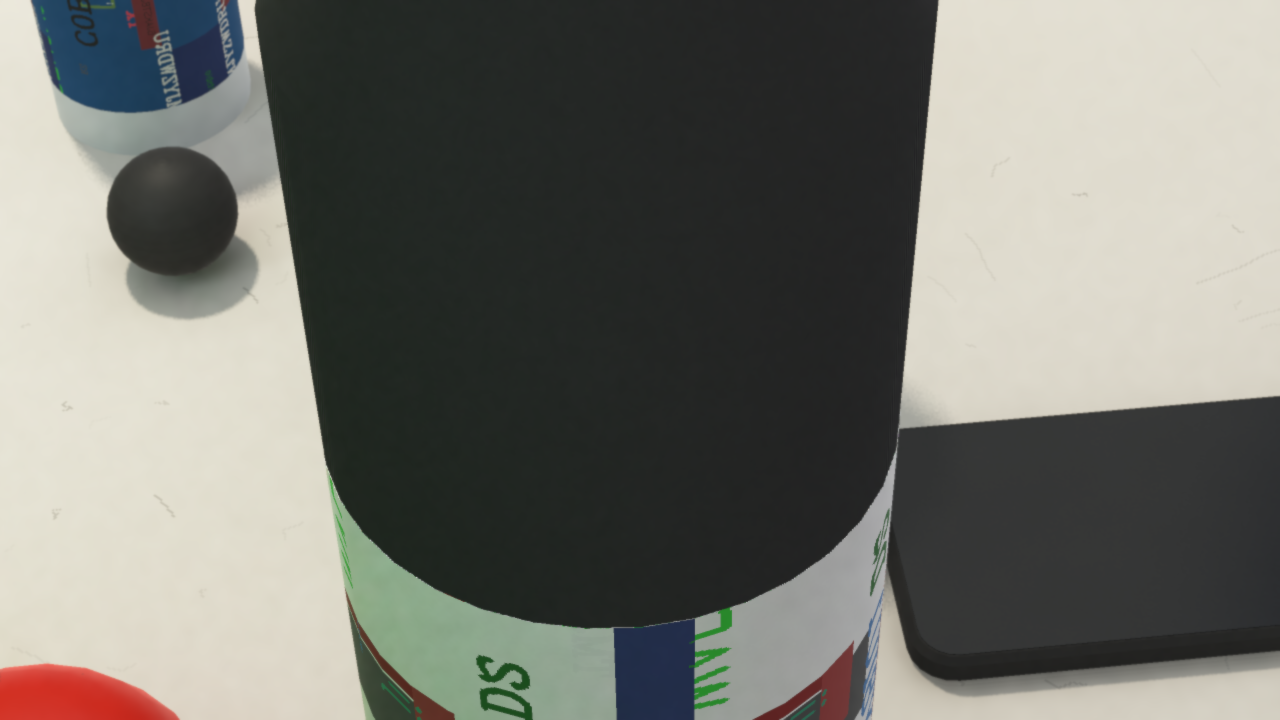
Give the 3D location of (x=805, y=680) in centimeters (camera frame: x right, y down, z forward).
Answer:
(2.5, 4.8, 35.2)

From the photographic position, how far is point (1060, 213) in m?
0.620

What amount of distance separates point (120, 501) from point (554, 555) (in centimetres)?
26.1

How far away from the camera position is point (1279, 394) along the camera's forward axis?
22.51 inches

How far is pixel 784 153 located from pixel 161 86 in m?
0.384

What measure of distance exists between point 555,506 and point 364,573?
5.0 centimetres

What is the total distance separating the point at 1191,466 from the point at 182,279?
258 millimetres

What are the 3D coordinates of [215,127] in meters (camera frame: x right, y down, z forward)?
(-0.117, -0.064, 0.646)

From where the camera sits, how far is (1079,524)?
0.532 metres

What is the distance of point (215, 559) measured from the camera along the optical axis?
539 mm

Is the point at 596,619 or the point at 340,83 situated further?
the point at 596,619

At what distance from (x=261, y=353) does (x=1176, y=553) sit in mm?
228

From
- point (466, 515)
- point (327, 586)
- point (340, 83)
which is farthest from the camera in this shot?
point (327, 586)

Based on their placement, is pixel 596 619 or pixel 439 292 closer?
pixel 439 292

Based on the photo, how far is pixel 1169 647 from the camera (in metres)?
0.509

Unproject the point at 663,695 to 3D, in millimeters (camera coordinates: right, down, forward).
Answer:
(3, 48, 338)

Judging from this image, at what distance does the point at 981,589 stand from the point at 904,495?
1.25 inches

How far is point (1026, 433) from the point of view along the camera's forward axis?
55.2 centimetres

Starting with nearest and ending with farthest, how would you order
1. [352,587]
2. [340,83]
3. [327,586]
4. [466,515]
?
[340,83], [466,515], [352,587], [327,586]

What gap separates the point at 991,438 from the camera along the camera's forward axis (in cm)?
55.1

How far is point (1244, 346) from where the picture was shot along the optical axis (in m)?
0.584

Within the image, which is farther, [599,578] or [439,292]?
[599,578]

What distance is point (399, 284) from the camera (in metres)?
0.290
